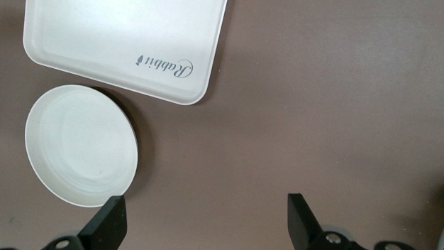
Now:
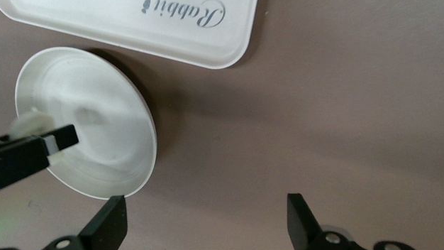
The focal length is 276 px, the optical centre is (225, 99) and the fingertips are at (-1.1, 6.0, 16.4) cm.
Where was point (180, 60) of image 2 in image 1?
[160, 98]
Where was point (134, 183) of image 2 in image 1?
[115, 192]
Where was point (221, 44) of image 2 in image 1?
[189, 88]
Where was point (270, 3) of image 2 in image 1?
[222, 64]
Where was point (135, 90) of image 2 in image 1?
[125, 118]
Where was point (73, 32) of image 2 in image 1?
[82, 74]
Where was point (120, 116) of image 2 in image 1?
[110, 138]
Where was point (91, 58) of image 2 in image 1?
[93, 94]
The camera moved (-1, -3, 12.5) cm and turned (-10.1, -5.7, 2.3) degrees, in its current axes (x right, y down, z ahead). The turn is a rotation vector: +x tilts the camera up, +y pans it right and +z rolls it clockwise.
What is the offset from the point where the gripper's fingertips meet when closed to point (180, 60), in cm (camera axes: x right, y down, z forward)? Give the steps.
Match in image 1: (160, 98)
Lens distortion: small, but the shift is too small to rely on once the turn is undone
Depth ≈ 27.2 cm
Right of the camera = (x − centre x) × depth ÷ focal length = (180 − 225) × 27.2 ÷ 276 = -4.4 cm
Down from the camera = (y − centre y) × depth ÷ focal length = (60 − 99) × 27.2 ÷ 276 = -3.8 cm
Offset = (right, down, depth) − fingertips = (-4.4, -3.8, 27.2) − (-1.1, 6.0, 16.4) = (-3.3, -9.8, 10.8) cm
Between the fingers? no
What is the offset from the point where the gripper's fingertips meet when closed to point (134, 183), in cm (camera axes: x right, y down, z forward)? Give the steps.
Match in image 1: (115, 192)
Lens distortion: small
Without the rotation = (115, 192) rotated by (10.1, 5.7, -2.3) degrees = (152, 142)
Parallax in y = 142 − 183 = -41 px
Pixels from centre = 142 − 99 = 43 px
Depth = (focal length × move down − pixels from centre × move ahead) ÷ parallax = (276 × (-3) − 43 × 12.5) ÷ (-41) = (-828 − 537.5) ÷ (-41) = -1365.5 ÷ (-41) = 33.3 cm
Right of the camera ≈ -11.1 cm
Down from the camera ≈ 10.3 cm
Offset = (right, down, depth) − fingertips = (-11.1, 10.3, 33.3) − (-1.1, 6.0, 16.4) = (-10.0, 4.3, 16.9) cm
Between the fingers? no
